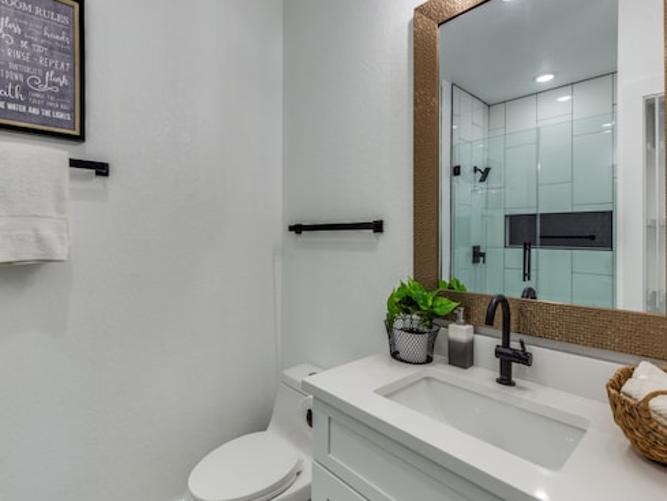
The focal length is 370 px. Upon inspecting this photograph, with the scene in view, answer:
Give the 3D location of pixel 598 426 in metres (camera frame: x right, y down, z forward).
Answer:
(0.54, 0.36, 0.83)

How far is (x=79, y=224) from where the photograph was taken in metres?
1.24

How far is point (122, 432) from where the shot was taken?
53.4 inches

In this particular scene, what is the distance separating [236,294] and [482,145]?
3.81 ft

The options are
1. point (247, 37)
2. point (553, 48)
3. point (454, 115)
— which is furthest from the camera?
point (247, 37)

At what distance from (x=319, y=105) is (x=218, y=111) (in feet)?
1.47

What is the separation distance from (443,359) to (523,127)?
0.73 meters

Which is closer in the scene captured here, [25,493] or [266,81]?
[25,493]

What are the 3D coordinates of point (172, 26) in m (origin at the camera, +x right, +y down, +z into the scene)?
(-0.66, -0.91, 1.45)

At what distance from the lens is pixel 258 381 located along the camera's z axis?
180 centimetres

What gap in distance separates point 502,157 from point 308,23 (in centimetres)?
113

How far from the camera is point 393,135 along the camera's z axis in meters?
1.39

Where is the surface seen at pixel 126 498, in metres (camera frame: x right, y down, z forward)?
(-0.79, 0.94, 1.37)

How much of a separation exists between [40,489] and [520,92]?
195 cm

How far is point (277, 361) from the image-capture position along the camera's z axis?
6.18 feet

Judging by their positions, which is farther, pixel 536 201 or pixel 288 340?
pixel 288 340

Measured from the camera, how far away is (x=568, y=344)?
1015 mm

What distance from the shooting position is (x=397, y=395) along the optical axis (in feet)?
3.45

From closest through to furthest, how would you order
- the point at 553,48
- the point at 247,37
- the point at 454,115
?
the point at 553,48, the point at 454,115, the point at 247,37

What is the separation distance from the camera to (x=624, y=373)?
32.3 inches

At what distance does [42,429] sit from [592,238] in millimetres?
1734

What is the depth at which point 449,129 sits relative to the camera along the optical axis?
126 cm
